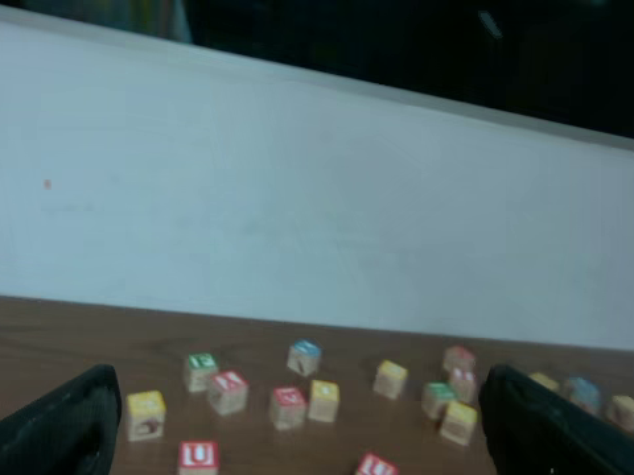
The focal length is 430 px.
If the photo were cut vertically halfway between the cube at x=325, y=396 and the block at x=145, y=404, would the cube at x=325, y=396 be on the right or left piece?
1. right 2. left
1. right
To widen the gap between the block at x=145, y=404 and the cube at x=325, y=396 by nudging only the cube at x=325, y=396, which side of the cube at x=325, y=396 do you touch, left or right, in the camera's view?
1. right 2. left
2. left
